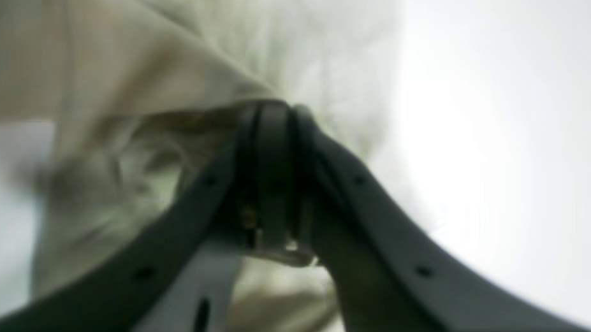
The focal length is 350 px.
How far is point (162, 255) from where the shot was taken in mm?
63

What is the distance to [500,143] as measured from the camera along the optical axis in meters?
0.312

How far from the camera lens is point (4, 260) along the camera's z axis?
151mm

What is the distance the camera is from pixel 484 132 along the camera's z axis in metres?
0.304

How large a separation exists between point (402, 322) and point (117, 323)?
4.4 cm

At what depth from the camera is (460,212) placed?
28.4 cm

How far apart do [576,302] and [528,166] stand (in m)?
0.144

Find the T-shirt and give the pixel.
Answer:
[146, 57]

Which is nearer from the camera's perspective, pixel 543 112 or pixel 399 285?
pixel 399 285

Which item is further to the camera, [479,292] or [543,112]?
[543,112]

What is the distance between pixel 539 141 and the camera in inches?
13.34

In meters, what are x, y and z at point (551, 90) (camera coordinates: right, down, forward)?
(0.261, -0.078, 0.357)

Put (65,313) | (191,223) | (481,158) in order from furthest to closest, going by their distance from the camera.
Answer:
(481,158)
(191,223)
(65,313)

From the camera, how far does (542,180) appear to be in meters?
0.336

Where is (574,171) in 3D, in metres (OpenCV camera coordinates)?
(0.284, 0.005, 0.362)

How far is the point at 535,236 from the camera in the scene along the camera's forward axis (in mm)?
325

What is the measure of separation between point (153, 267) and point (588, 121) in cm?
47.6

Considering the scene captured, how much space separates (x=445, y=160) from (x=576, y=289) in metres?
0.208
